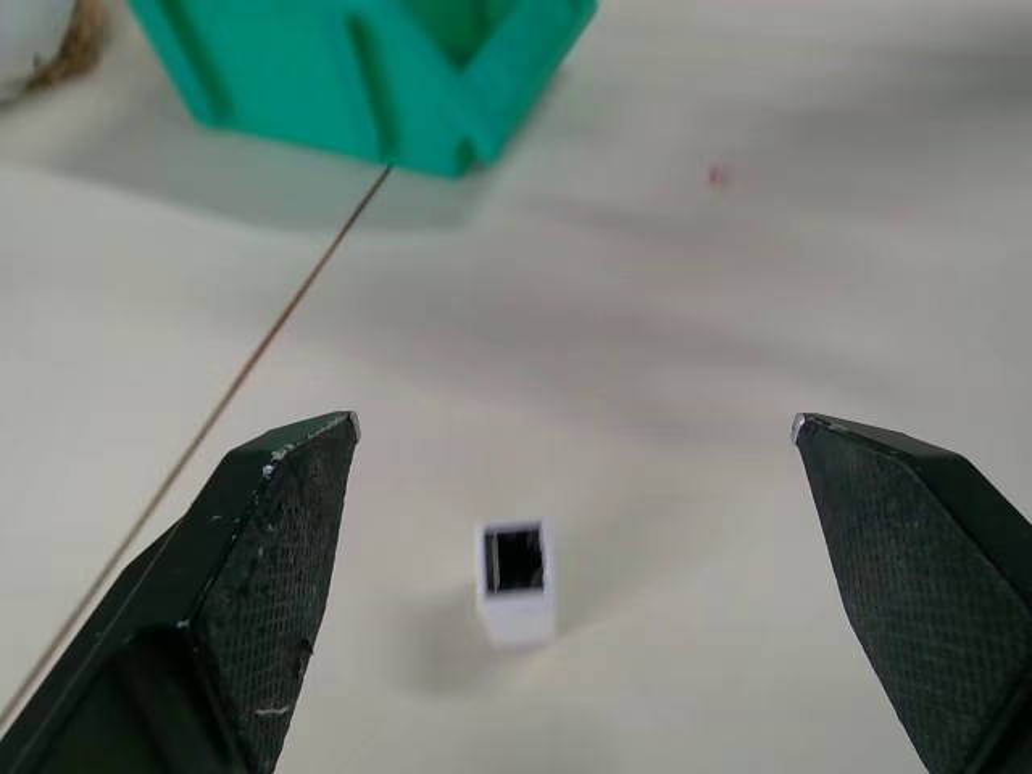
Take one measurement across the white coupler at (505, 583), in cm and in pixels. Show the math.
Physical size ~ 1.6 cm
Opposite edges: (478, 585), (554, 582)
Apparent size = sqrt((554 - 478)**2 + (585 - 582)**2) = 76 px
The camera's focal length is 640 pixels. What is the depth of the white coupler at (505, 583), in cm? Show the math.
Distance from the camera = focal length * physical size / apparent size = 640 * 1.6 / 76 = 13.5 cm
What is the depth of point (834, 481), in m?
0.091
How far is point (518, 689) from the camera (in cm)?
14.4
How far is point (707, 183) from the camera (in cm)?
24.6
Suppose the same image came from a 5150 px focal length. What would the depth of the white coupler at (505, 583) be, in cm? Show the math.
Distance from the camera = focal length * physical size / apparent size = 5150 * 1.6 / 76 = 108.4 cm
